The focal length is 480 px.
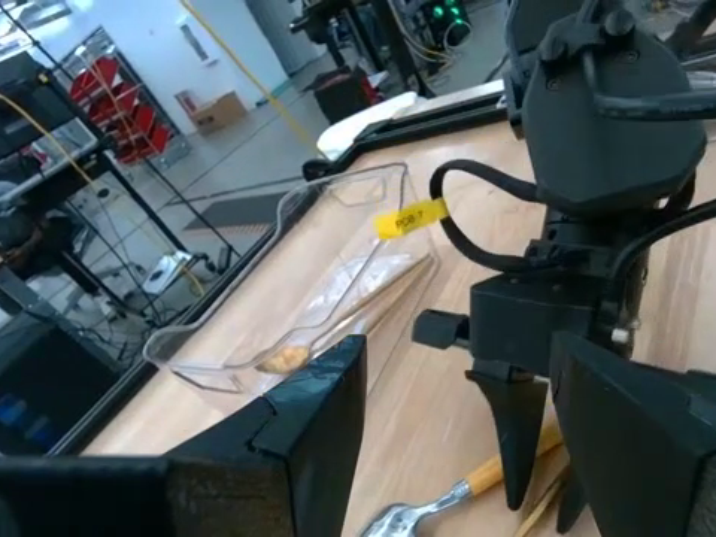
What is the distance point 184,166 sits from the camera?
17.631ft

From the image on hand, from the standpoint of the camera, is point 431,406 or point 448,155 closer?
point 431,406

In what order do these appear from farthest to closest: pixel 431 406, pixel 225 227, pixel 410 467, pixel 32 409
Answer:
pixel 225 227 > pixel 32 409 > pixel 431 406 > pixel 410 467

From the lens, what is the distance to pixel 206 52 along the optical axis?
227.86 inches

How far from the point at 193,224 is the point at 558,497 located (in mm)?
3938

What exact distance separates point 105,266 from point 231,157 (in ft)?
6.807

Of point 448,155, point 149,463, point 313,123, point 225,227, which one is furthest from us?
point 313,123

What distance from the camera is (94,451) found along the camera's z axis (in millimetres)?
540

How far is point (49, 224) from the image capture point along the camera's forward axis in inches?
119.90

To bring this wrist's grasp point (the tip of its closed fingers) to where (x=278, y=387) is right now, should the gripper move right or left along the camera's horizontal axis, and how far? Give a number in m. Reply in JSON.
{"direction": "left", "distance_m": 0.034}

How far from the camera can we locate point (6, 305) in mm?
2592

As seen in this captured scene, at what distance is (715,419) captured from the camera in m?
0.061

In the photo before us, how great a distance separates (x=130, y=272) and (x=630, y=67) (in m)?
3.502

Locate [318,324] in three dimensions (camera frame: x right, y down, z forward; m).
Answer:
(-0.041, 0.060, 0.521)

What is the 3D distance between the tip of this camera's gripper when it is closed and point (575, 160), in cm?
10.9

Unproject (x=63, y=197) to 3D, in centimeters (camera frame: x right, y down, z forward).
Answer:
(-158.5, -38.3, 277.4)

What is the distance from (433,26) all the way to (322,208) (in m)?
4.697

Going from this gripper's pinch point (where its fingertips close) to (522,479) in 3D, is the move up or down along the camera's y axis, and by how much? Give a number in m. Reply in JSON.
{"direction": "down", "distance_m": 0.097}

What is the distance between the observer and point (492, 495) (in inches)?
10.91

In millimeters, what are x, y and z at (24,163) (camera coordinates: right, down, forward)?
(-1741, -552, 2713)

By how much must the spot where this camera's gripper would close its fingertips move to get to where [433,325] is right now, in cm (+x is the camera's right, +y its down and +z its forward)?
(2.5, 1.4, 18.1)

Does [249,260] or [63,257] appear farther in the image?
[63,257]

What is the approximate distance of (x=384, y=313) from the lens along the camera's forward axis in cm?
47.2

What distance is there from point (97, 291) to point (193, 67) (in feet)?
11.982

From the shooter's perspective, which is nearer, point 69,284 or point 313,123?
point 69,284

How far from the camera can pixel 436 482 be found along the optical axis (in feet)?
0.997

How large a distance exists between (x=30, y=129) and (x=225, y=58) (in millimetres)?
3856
